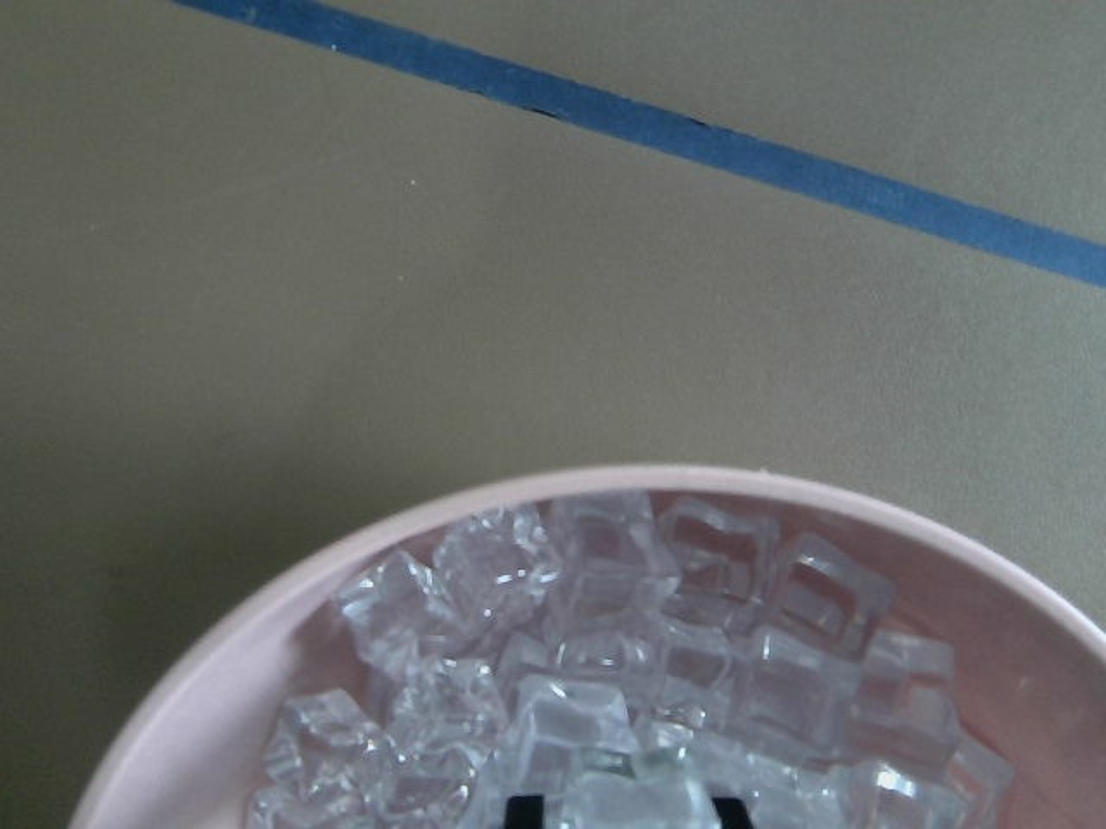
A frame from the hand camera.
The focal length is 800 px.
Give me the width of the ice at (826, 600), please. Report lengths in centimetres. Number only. 2.3
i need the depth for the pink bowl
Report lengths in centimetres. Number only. 14.5
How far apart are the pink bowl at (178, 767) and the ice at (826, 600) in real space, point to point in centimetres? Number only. 13.1
